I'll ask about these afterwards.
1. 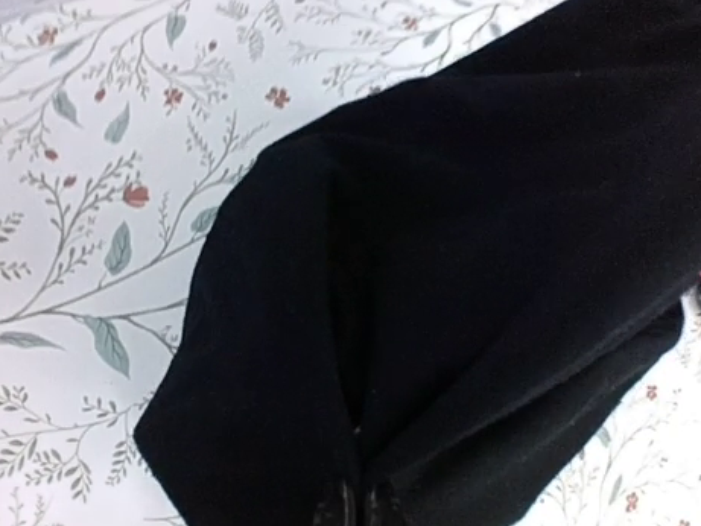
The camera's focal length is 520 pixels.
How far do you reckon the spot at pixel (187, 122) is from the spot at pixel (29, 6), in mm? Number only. 166
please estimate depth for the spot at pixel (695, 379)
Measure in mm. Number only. 375
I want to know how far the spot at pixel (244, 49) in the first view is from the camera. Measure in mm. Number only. 340
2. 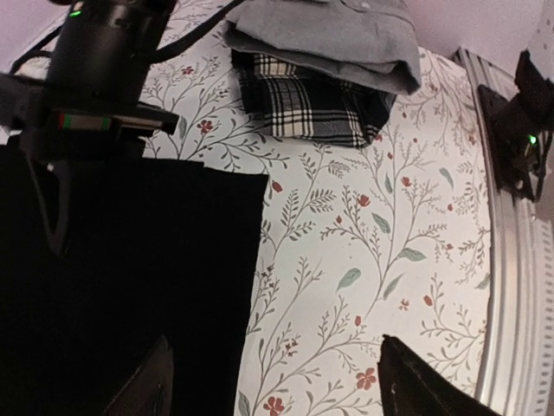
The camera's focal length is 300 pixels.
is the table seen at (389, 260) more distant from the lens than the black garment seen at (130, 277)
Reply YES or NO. YES
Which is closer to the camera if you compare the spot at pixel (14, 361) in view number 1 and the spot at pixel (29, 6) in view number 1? spot at pixel (14, 361) in view number 1
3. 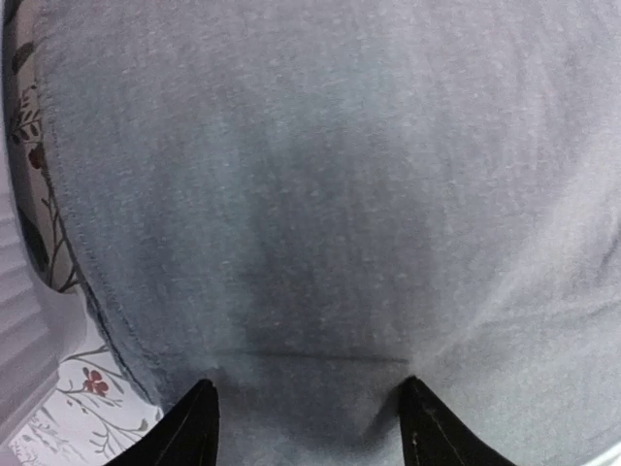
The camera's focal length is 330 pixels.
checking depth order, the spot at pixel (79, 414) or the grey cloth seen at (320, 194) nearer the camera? grey cloth seen at (320, 194)
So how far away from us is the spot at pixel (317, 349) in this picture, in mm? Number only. 93
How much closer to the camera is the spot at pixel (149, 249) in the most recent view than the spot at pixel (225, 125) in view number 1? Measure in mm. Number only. 222
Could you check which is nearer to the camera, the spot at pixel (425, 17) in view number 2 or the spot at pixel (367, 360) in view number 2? spot at pixel (367, 360) in view number 2
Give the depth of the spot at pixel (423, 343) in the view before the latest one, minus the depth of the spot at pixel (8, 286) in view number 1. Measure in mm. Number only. -35
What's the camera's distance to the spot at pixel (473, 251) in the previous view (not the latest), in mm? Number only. 252
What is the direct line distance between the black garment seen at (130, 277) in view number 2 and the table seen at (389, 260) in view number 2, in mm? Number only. 211
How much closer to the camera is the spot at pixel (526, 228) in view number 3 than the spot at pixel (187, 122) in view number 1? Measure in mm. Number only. 233
